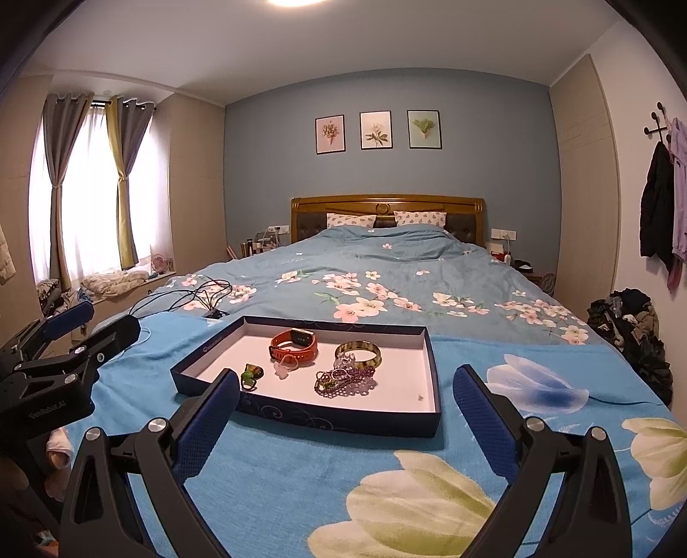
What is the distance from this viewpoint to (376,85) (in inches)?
75.80

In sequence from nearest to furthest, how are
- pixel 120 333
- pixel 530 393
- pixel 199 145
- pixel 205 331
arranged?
pixel 120 333
pixel 530 393
pixel 205 331
pixel 199 145

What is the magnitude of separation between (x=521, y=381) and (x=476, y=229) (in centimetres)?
211.4

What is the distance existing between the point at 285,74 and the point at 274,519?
3.008m

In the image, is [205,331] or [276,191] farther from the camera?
[276,191]

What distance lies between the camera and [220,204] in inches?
106.00

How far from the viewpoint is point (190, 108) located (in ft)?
6.177

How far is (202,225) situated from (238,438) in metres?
2.821

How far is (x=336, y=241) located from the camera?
1924mm

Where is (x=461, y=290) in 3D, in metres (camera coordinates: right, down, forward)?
(0.452, -0.027, 0.952)

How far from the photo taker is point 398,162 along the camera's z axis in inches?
84.31

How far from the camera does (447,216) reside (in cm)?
203.2

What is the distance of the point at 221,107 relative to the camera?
2292mm

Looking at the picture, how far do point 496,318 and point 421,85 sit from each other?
7.801 ft

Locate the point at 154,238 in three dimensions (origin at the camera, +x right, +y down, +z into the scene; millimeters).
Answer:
(-1987, -614, 2179)

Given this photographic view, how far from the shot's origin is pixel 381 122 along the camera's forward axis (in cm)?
204.7

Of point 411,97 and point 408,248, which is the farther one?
point 411,97

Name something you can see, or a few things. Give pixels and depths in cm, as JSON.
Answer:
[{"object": "blue floral towel", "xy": [301, 472], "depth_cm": 17.8}]
